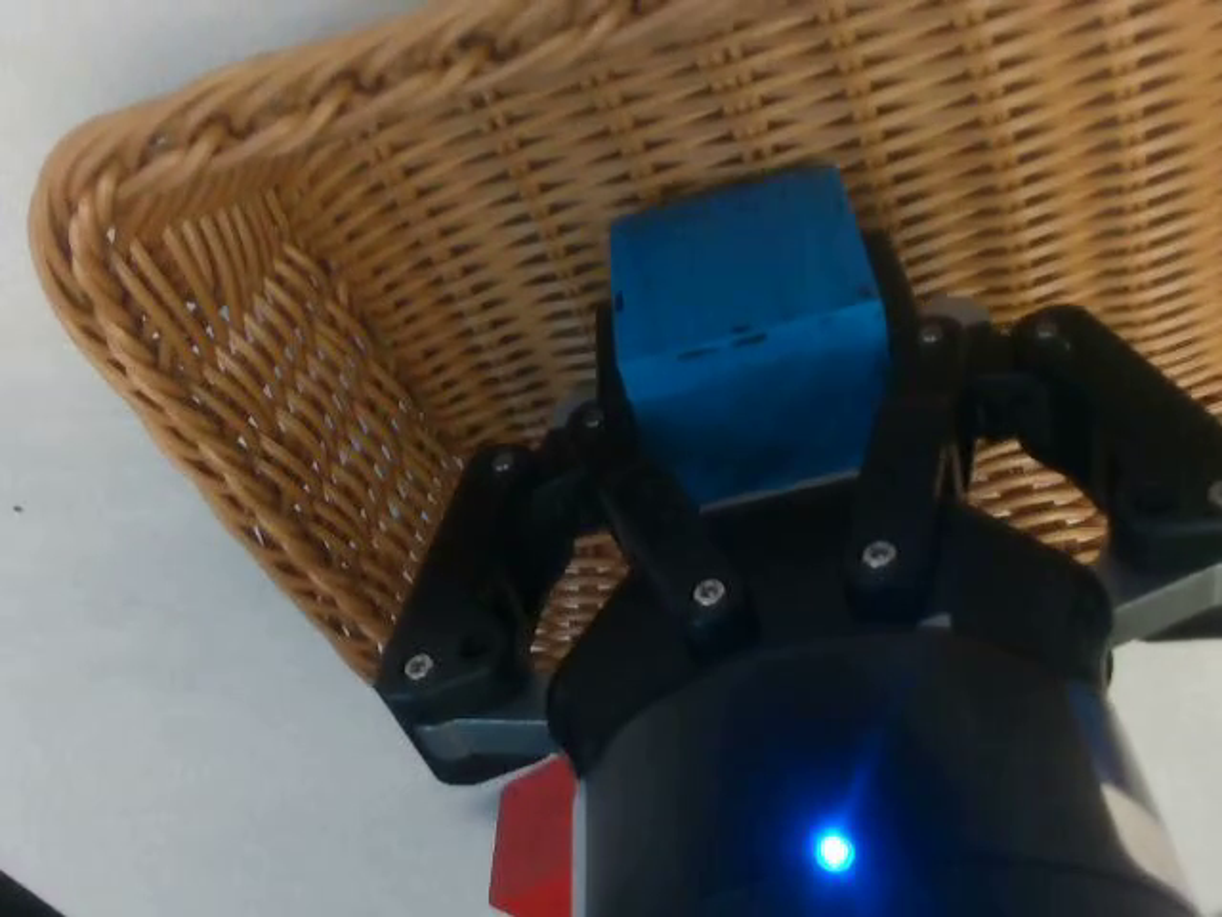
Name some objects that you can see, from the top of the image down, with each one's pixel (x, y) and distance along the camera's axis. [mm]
1. brown wicker basket: [319, 277]; 274 mm
2. red block: [531, 875]; 424 mm

